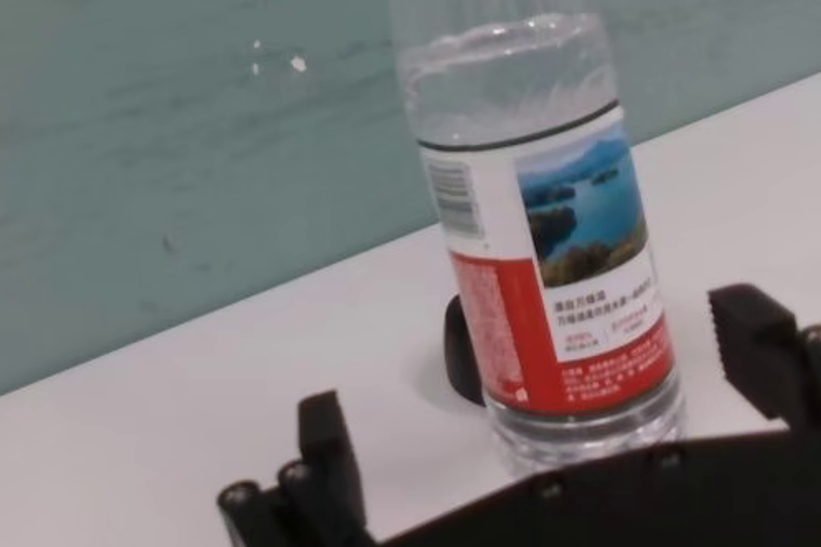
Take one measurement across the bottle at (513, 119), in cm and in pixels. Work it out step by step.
Real size ≈ 5.9 cm
Opposite edges: (417, 140), (617, 98)
Apparent size = √((617 − 417)² + (140 − 98)²) = 204 px
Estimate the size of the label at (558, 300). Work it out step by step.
Real size ≈ 8.7 cm
Opposite edges: (523, 140), (583, 411)
Apparent size = √((583 − 523)² + (411 − 140)²) = 278 px
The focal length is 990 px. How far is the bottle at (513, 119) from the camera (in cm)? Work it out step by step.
Distance = focal length × real size / apparent size = 990 × 5.9 / 204 = 28.6 cm
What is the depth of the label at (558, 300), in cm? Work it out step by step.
Distance = focal length × real size / apparent size = 990 × 8.7 / 278 = 31.0 cm
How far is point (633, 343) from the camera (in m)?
0.300
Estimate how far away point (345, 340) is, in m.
0.495
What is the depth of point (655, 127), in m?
0.677
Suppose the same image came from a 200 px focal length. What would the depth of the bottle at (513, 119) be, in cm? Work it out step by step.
Distance = focal length × real size / apparent size = 200 × 5.9 / 204 = 5.8 cm
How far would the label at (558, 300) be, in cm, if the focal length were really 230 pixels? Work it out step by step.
Distance = focal length × real size / apparent size = 230 × 8.7 / 278 = 7.2 cm
